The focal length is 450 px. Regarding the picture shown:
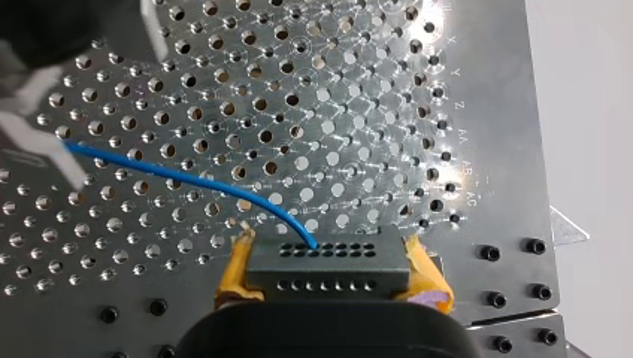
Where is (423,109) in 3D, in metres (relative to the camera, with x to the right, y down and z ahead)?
(0.065, -0.051, 0.281)

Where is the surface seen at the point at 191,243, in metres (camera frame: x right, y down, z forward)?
(-0.080, 0.033, 0.283)

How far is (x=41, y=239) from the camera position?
10.90 inches

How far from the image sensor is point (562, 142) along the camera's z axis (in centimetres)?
29.8

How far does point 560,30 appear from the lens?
0.945 feet

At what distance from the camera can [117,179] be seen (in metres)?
0.28

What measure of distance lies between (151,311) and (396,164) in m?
0.18

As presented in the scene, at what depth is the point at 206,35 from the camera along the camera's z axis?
272 mm

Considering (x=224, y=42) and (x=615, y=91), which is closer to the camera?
(x=224, y=42)

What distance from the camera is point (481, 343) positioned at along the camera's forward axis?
29.2 cm

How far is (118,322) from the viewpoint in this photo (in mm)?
282

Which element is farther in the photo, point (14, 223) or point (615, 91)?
point (615, 91)

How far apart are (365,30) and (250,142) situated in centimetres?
9.9

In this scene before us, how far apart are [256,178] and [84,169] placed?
0.10 metres

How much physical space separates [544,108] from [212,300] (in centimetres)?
24.6

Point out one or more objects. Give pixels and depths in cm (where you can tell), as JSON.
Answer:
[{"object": "bench", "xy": [359, 90], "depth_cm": 27.9}, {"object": "connector", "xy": [329, 263]}, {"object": "blue cable", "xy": [185, 178]}]

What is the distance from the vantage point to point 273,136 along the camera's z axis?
278 mm
